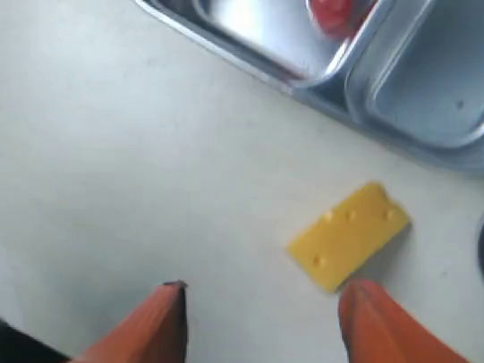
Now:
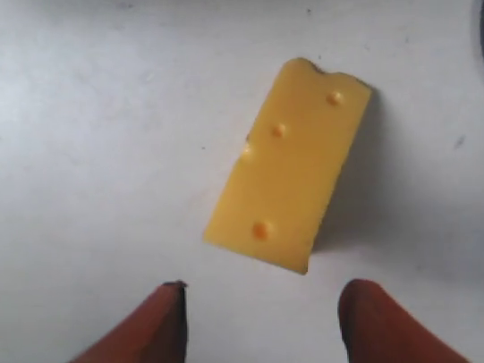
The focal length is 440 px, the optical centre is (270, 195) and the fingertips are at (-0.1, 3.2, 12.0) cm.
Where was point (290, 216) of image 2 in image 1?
[336, 262]
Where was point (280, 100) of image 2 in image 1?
[358, 200]
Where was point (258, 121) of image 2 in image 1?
[342, 204]
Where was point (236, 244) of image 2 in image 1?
[300, 261]
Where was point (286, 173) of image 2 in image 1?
[343, 240]
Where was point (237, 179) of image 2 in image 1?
[316, 227]
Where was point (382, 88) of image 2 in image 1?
[414, 225]
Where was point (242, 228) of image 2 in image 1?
[308, 254]
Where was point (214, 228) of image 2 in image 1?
[292, 247]
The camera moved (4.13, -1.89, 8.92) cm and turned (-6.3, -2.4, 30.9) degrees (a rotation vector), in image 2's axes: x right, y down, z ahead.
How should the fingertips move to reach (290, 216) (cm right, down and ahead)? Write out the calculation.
In image 1: (336, 262)
Lens distortion: small
Corrected for the turn = (336, 262) rotated by (6.3, 2.4, -30.9) degrees = (366, 168)
Parallax in x = 366 - 290 = 76 px
Pixels from centre = 366 - 270 = 96 px
Depth = (focal length * move right - pixels from centre * move ahead) / parallax = (440 * 4.13 - 96 * 8.92) / 76 = (1817.2 - 856.32) / 76 = 960.88 / 76 = 12.6 cm
Right of the camera = (x - centre x) * depth / focal length = (290 - 270) * 12.6 / 440 = 0.6 cm
Down from the camera = (y - centre y) * depth / focal length = (216 - 195) * 12.6 / 440 = 0.6 cm
From the fingertips = (right, down, depth) - fingertips = (0.6, 0.6, 12.6) - (-0.1, 3.2, 12.0) = (0.7, -2.6, 0.6) cm
If I closed now, would that point be between the fingertips? no
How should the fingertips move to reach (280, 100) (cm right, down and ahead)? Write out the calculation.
In image 1: (358, 200)
Lens distortion: small
Corrected for the turn = (358, 200) rotated by (6.3, 2.4, -30.9) degrees = (354, 102)
Parallax in x = 354 - 280 = 74 px
Pixels from centre = 354 - 270 = 84 px
Depth = (focal length * move right - pixels from centre * move ahead) / parallax = (440 * 4.13 - 84 * 8.92) / 74 = (1817.2 - 749.28) / 74 = 1067.92 / 74 = 14.4 cm
Right of the camera = (x - centre x) * depth / focal length = (280 - 270) * 14.4 / 440 = 0.3 cm
Down from the camera = (y - centre y) * depth / focal length = (100 - 195) * 14.4 / 440 = -3.1 cm
From the fingertips = (right, down, depth) - fingertips = (0.3, -3.1, 14.4) - (-0.1, 3.2, 12.0) = (0.4, -6.3, 2.4) cm
If I closed now, would that point be between the fingertips? no
